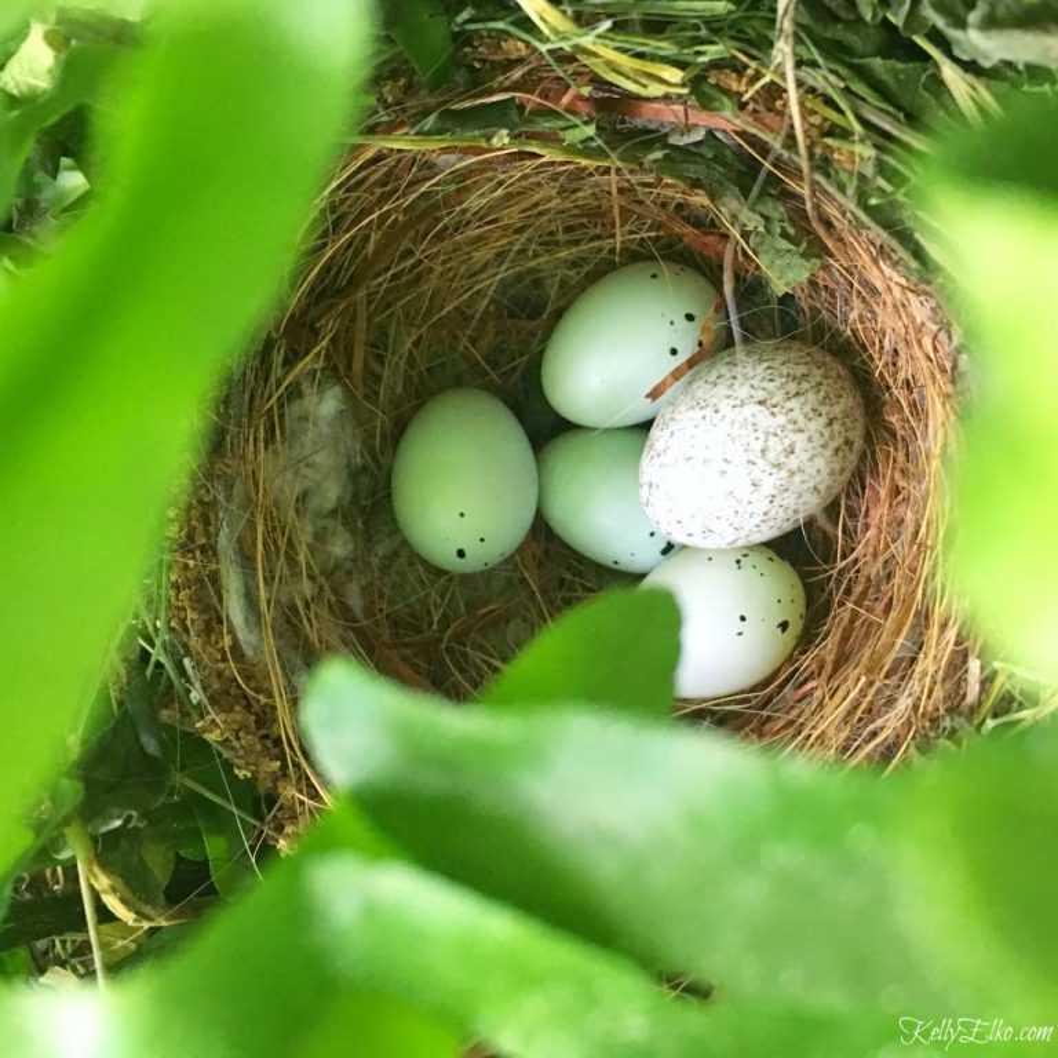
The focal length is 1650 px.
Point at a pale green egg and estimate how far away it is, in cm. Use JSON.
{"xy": [464, 481], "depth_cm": 15.8}
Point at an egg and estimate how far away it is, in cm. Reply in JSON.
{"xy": [752, 447], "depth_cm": 14.5}
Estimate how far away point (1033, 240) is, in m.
0.08
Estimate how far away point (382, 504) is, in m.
0.17
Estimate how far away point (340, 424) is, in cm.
16.3
